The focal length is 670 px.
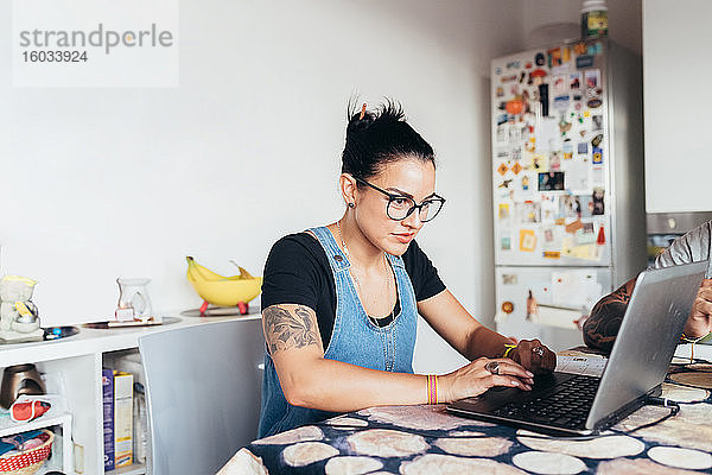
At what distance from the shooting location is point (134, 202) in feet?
7.82

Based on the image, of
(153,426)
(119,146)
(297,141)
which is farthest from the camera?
(297,141)

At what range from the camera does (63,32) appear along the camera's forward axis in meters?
2.27

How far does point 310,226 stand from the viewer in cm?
292

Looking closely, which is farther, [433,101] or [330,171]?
[433,101]

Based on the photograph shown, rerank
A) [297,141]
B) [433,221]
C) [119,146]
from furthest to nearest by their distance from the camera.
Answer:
[433,221] > [297,141] > [119,146]

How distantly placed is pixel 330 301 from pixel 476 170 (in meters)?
2.55

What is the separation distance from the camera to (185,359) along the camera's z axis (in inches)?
57.0

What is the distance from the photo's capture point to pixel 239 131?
8.76 feet

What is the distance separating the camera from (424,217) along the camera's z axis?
144 centimetres

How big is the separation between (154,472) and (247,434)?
0.27 m

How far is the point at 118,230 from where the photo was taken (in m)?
2.34

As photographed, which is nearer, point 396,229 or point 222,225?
point 396,229

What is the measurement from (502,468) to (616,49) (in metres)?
2.91

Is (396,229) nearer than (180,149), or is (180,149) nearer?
(396,229)

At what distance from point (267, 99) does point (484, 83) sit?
62.4 inches

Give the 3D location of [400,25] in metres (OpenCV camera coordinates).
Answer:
(0.23, -1.07, 3.39)

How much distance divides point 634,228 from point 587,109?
64 cm

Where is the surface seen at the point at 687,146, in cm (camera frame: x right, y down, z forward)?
(141, -39, 285)

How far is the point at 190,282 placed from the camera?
2430 millimetres

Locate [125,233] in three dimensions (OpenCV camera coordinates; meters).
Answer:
(-0.81, -0.01, 2.36)

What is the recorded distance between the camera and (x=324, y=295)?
55.2 inches

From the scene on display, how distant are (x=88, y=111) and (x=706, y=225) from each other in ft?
6.63
